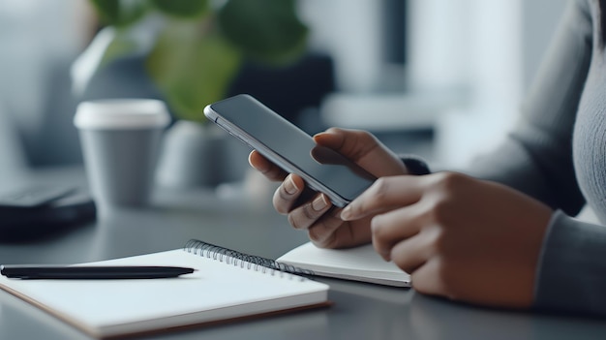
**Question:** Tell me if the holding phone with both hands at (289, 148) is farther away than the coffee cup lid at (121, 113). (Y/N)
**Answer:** N

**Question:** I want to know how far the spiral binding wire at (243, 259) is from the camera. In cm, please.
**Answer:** Roughly 81.7 centimeters.

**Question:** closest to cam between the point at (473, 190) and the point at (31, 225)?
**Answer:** The point at (473, 190) is nearer the lens.

